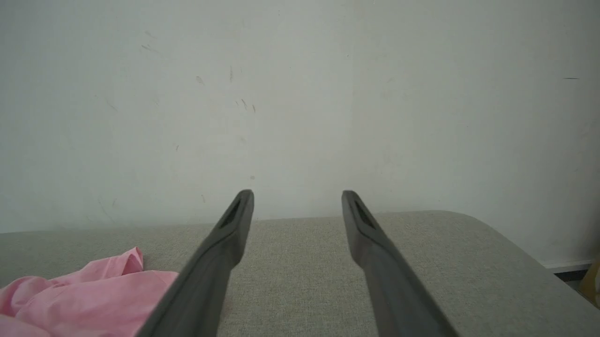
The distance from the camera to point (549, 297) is 0.251 metres.
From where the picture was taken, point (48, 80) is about 0.448 metres away.
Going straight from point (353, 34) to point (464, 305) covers 0.434 metres.
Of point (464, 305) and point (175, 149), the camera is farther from point (175, 149).
